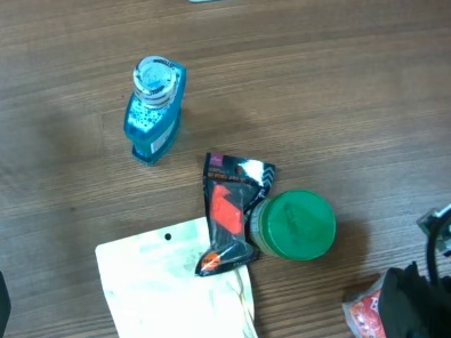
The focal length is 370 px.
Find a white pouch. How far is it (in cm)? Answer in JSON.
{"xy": [180, 312], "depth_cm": 37.0}
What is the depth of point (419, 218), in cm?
44.0
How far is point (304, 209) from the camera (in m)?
0.346
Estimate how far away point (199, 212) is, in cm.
42.4
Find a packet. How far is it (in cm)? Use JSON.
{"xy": [236, 176], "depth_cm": 41.8}
